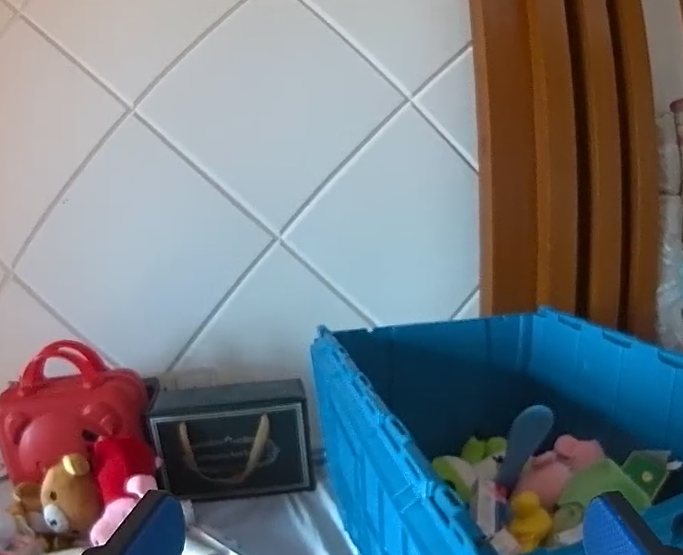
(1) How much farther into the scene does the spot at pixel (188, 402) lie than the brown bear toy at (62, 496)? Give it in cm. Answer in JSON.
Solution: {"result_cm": 18.4}
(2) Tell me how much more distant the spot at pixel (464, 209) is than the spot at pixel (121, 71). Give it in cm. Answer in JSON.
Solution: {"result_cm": 19.4}
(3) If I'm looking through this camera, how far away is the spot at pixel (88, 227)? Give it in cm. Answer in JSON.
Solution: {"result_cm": 91.6}
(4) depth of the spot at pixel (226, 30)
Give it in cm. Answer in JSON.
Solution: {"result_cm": 93.5}
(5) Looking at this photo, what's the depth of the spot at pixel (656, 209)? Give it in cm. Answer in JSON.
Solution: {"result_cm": 104.4}
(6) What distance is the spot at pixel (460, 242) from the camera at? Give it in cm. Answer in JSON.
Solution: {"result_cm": 109.6}
